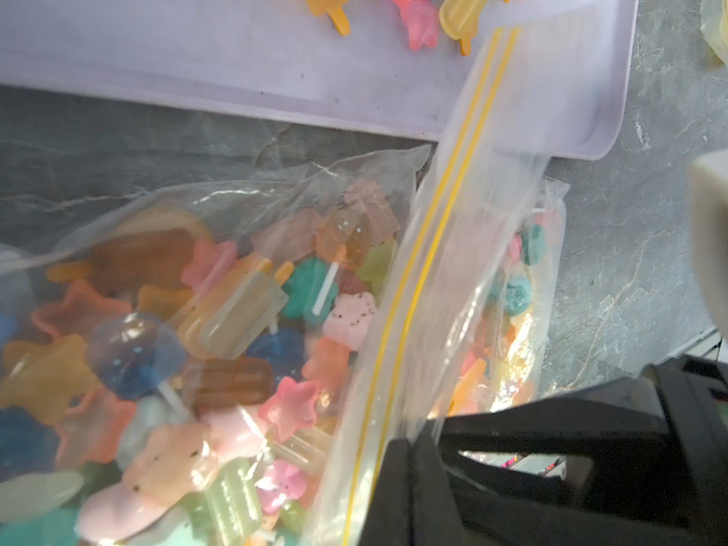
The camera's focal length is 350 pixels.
the lilac tray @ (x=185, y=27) distance from fingertips: 13.1cm
